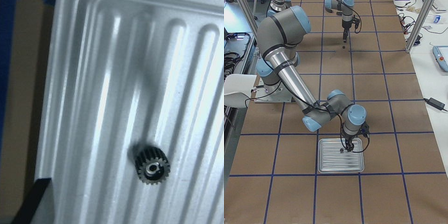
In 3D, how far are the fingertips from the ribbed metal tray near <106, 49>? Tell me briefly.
Something like 0.077 m.

